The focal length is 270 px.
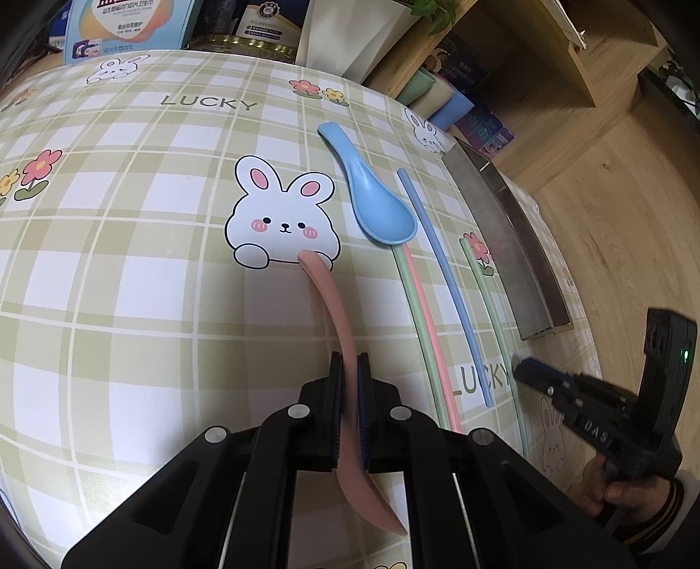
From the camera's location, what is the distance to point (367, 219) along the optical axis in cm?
17.9

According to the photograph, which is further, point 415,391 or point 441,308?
point 441,308

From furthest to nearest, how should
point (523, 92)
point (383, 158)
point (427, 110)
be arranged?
point (523, 92) → point (427, 110) → point (383, 158)

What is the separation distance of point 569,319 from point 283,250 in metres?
0.324

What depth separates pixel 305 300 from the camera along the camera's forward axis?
0.139 meters

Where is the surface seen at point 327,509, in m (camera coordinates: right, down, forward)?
(-0.009, 0.101, 0.094)

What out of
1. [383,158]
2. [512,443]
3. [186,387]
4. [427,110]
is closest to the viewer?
[186,387]

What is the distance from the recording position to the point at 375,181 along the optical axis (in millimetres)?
189

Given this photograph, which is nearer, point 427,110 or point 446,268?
point 446,268

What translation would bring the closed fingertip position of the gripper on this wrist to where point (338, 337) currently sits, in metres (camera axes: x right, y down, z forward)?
(-0.005, -0.011, 0.008)

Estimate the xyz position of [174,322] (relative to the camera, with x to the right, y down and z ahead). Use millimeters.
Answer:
(-77, 14, 102)

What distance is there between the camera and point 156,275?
0.105 meters

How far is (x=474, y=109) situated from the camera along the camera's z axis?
0.570m

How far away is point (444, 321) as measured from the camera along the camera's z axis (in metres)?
0.184

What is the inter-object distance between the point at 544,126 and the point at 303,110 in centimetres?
62.6

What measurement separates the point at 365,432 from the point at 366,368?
0.122 ft

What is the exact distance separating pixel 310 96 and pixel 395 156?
126mm

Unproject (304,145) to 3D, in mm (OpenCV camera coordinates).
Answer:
(-37, -122, 201)

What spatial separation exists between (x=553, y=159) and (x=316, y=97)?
615 mm

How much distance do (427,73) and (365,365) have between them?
1.695 feet

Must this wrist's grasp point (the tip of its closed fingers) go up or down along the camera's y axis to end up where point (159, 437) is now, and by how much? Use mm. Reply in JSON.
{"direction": "down", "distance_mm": 25}

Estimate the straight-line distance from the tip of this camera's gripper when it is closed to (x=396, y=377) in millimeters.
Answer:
34

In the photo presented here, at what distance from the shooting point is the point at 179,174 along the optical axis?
0.133 metres

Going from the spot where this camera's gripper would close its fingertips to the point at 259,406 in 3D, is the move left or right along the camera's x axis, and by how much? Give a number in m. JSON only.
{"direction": "left", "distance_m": 0.038}

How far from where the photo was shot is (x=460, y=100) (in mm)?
418

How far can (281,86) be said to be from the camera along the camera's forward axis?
240 mm

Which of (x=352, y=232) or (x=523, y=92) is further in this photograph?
(x=523, y=92)
